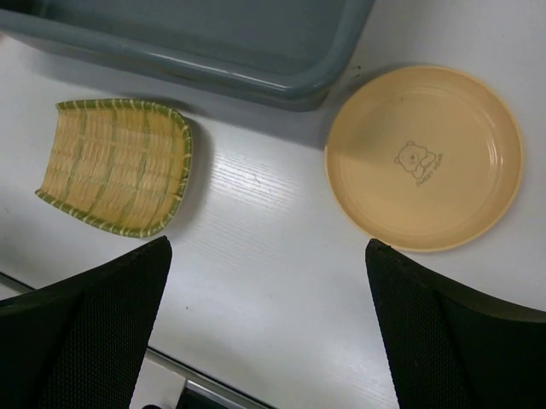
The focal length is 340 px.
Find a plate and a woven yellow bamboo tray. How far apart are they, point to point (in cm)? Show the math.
Plate: pixel (425, 149), depth ≈ 37.2 cm
Woven yellow bamboo tray: pixel (118, 170), depth ≈ 44.1 cm
Difference across the image ≈ 37.7 cm
Depth difference = 44.1 - 37.2 = 6.9 cm
Straight-line distance = √(difference across the image² + depth difference²) = √(37.7² + 6.9²) = 38.3 cm
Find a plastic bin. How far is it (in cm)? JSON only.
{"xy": [277, 53], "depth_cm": 40.5}
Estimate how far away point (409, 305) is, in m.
0.10
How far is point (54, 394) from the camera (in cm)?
7.5
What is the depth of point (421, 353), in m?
0.09
